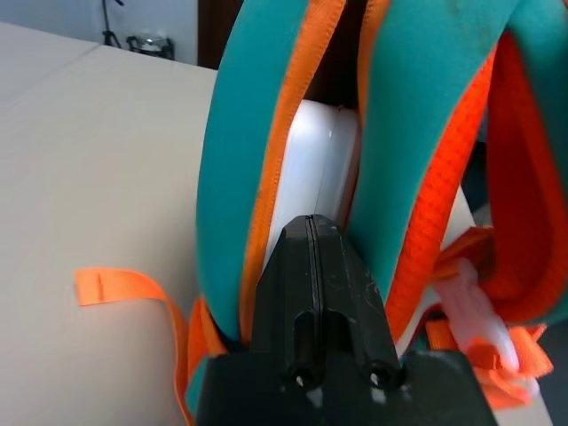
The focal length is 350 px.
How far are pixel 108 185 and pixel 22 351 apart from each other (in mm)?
176

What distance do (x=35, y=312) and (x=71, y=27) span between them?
2258 millimetres

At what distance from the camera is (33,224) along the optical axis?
0.991 feet

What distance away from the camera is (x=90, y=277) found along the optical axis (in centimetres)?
27.4

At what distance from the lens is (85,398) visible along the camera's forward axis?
8.41 inches

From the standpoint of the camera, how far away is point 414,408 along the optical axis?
0.06m

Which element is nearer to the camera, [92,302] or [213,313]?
[213,313]

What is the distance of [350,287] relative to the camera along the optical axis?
0.09 m

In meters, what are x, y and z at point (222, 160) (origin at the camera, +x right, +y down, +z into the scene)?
(-0.021, -0.019, 0.119)

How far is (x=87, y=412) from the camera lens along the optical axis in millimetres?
209

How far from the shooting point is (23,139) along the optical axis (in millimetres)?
382

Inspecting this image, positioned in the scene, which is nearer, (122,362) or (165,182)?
(122,362)

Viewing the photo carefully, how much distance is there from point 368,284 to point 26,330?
254 mm

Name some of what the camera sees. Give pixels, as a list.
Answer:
- white pencil case (315,169)

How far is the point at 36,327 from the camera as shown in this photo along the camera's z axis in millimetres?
239

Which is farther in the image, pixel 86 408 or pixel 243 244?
pixel 86 408

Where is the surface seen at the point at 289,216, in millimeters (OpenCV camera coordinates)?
(2, 0, 130)

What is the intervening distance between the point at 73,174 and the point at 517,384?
396 mm
